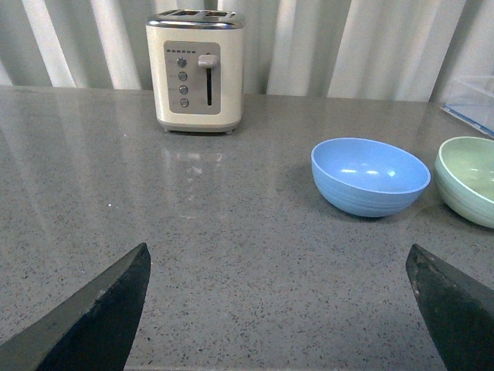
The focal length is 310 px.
Query: remaining gripper advance to the green bowl located at (465, 158) in millimeters?
Result: Roughly 314mm.
Query: Estimate the left/right move needed to align the gripper with the green bowl located at (465, 158). [millimeters]
Result: It comes to 298mm right.
Query: Does the blue bowl located at (369, 178) lie left or right of the jaws?
Result: I'm going with right.
Query: Forward gap along the gripper's pointing direction between gripper tips and the blue bowl located at (369, 178) in millimeters?
Result: Estimated 283mm.
